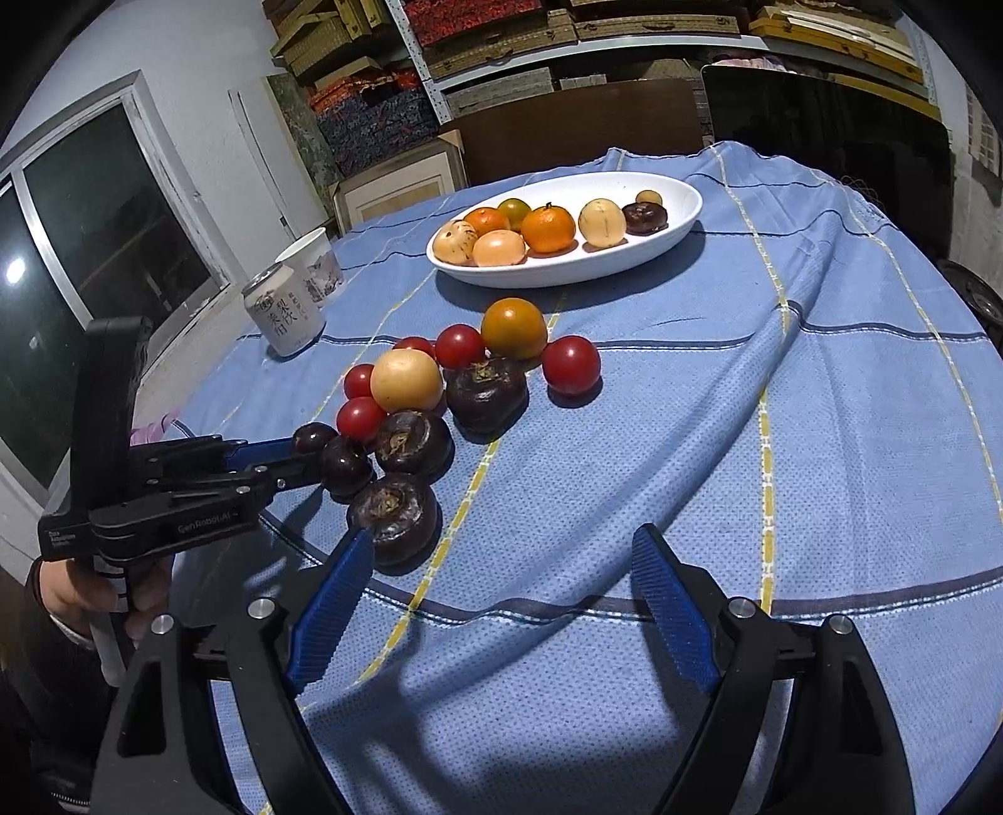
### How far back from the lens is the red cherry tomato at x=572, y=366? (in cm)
Its depth is about 18.4 centimetres.

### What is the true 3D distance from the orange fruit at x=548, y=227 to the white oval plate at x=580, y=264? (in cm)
Somewhere around 8.0 centimetres.

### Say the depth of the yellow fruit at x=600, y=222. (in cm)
26.2 centimetres or so.

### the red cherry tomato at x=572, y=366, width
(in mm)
Probably around 29 millimetres.

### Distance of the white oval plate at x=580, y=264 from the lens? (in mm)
The camera is 229 millimetres from the white oval plate at x=580, y=264.

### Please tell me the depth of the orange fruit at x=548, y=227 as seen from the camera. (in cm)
The orange fruit at x=548, y=227 sits about 28.3 centimetres away.

